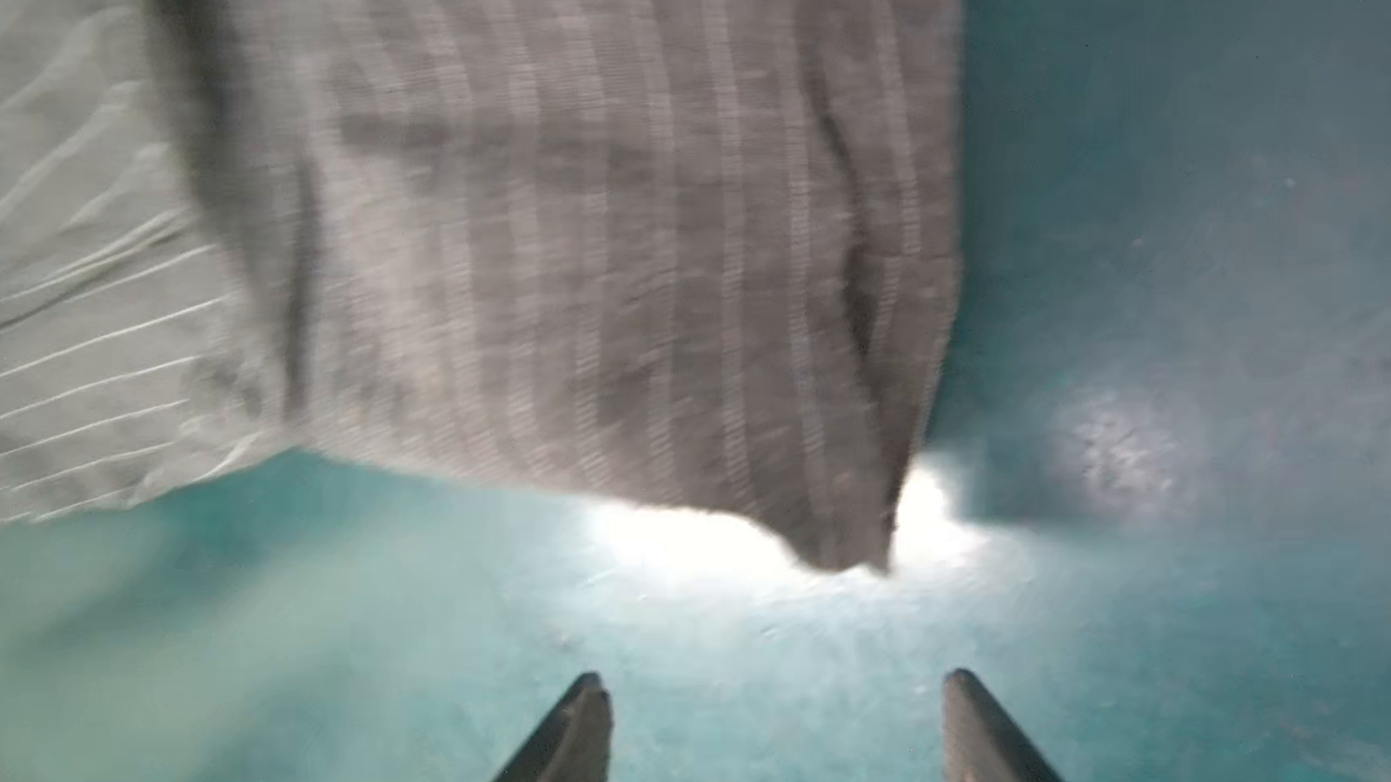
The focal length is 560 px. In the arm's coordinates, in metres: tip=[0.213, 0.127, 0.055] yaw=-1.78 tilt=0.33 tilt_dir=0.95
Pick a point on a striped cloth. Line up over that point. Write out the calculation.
Striped cloth: at (484, 192)
Where the gripper would land: (805, 548)
Offset right in the image ≈ -0.055 m
Offset up in the image ≈ 0.077 m
Image right, in the arm's axes = (cos(yaw), sin(yaw)) = (cos(-1.78), sin(-1.78)) = (-0.208, -0.978)
Image up, in the arm's axes = (-sin(yaw), cos(yaw)) = (0.978, -0.208)
Move = offset right · image right + offset up · image up = -0.055 · (-0.208, -0.978) + 0.077 · (0.978, -0.208) = (0.087, 0.038) m
Target = tip + move = (0.213, 0.127) + (0.087, 0.038) = (0.300, 0.165) m
Length of the move = √(0.087² + 0.038²) = 0.095 m
Lined up to begin with (within 0.02 m)? 0.095 ≥ 0.02, so no
